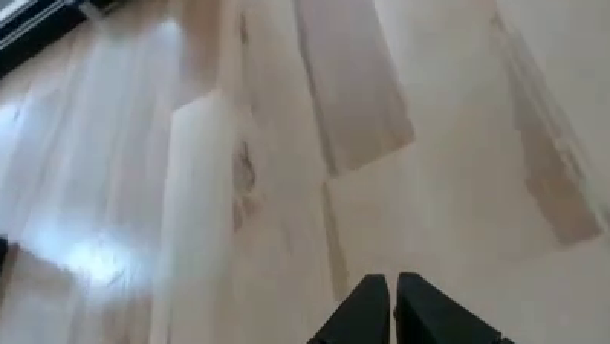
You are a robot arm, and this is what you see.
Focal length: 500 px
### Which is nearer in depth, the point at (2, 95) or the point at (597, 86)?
point at (597, 86)

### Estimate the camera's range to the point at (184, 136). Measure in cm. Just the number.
29.1

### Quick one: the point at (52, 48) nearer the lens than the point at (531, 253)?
no

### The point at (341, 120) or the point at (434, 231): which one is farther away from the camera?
point at (341, 120)

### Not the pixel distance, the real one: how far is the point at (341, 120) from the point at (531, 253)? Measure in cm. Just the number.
10.8

